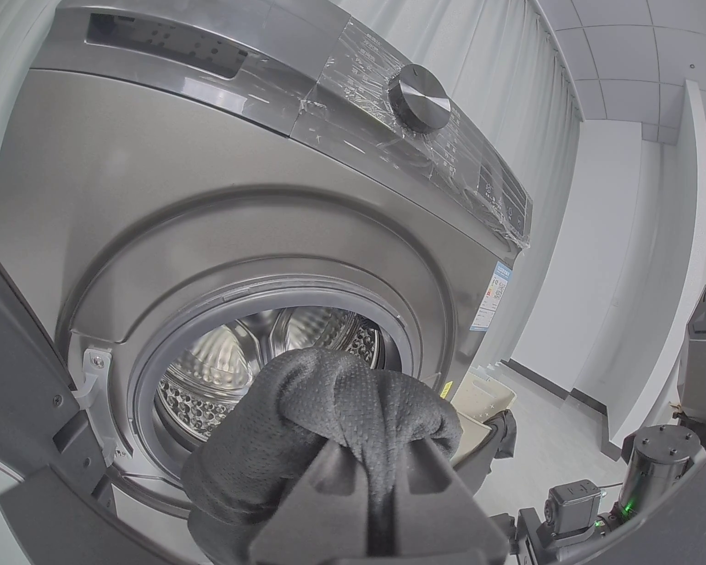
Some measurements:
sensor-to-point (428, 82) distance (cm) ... 16.0
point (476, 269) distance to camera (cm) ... 29.1
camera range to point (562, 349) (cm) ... 169.5
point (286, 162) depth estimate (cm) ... 14.9
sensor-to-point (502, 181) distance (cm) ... 26.6
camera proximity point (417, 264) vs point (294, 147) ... point (294, 147)
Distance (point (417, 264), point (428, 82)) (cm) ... 17.6
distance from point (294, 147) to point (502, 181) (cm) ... 27.1
